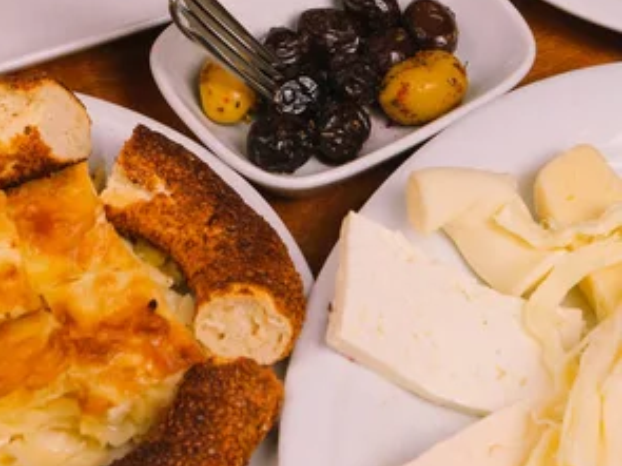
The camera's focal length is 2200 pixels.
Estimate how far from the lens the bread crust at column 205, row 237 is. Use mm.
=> 627 mm
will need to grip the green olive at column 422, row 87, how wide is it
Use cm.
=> 2.1 cm
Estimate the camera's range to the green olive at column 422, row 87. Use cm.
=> 68.5 cm
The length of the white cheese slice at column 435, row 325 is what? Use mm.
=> 67 mm
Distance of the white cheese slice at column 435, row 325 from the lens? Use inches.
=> 24.2 in
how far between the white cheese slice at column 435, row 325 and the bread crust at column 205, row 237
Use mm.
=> 69 mm
